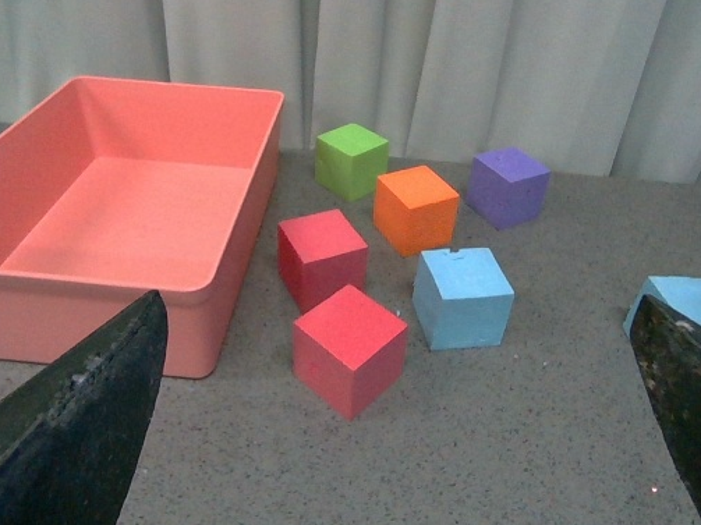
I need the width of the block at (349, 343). 8 cm
